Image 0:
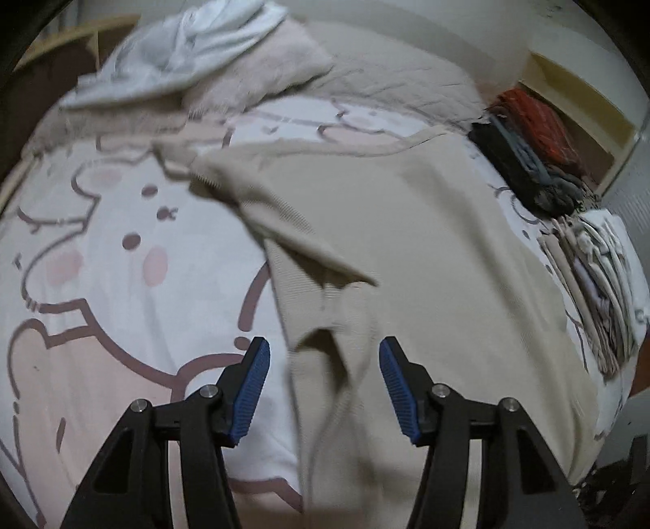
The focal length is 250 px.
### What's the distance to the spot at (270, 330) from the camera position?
About 7.4 inches.

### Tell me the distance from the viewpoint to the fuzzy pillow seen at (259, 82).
About 14.6 inches.

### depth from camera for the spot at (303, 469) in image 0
About 5.2 inches.

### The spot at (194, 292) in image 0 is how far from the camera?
About 7.6 inches.

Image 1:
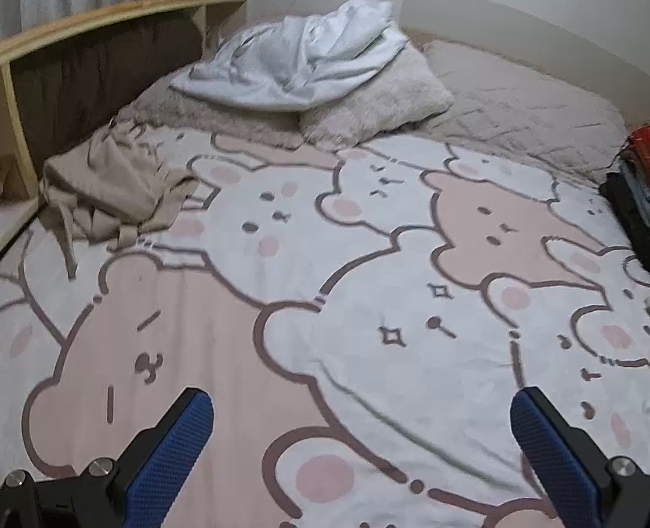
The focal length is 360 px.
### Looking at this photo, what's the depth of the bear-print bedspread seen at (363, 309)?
About 15.4 inches.

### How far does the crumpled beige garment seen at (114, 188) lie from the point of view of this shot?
About 16.9 inches.

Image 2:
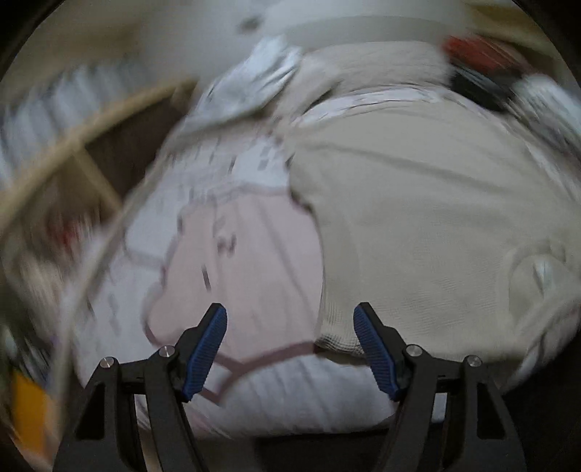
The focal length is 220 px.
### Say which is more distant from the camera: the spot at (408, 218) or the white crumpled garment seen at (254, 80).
The white crumpled garment seen at (254, 80).

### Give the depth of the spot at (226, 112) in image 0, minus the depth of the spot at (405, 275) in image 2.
6.9 inches.

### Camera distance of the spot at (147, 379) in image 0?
About 5.6 inches.

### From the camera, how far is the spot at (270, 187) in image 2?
About 15.1 inches.

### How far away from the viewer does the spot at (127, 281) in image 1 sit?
About 15.0 inches.

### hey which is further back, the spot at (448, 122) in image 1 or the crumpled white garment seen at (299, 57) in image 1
The spot at (448, 122) in image 1.

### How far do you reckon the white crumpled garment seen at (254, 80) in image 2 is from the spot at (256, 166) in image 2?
About 15.8 inches.

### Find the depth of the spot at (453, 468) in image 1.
About 9.9 inches.

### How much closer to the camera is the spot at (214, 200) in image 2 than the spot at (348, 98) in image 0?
3.5 inches.

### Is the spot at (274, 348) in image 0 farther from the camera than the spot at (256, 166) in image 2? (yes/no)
No.

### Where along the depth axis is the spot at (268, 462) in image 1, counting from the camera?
About 9.7 inches.

